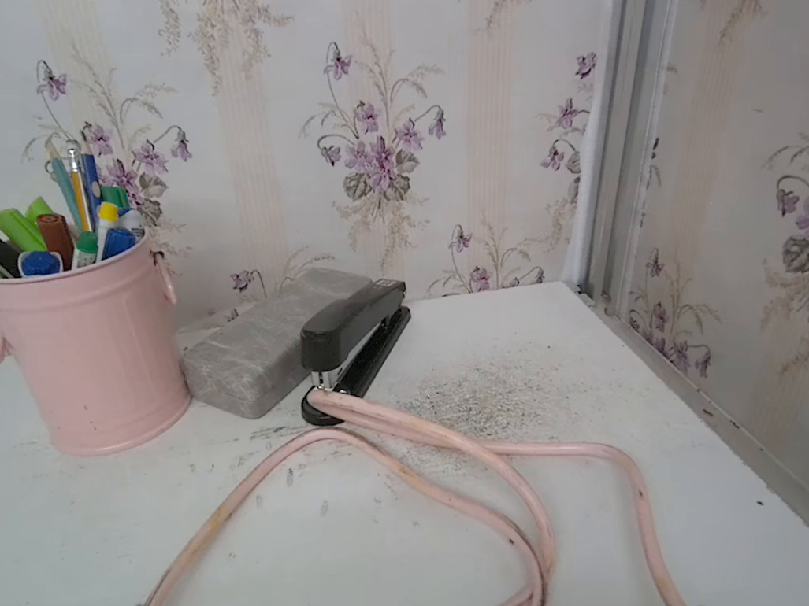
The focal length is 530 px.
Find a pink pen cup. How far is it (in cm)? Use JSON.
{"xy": [87, 361], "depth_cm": 31.0}
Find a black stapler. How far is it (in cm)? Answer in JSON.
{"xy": [354, 327], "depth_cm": 35.5}
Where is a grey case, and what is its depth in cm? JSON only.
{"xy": [250, 356], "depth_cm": 36.0}
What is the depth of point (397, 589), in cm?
25.0
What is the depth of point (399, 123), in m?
0.467
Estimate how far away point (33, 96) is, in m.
0.406
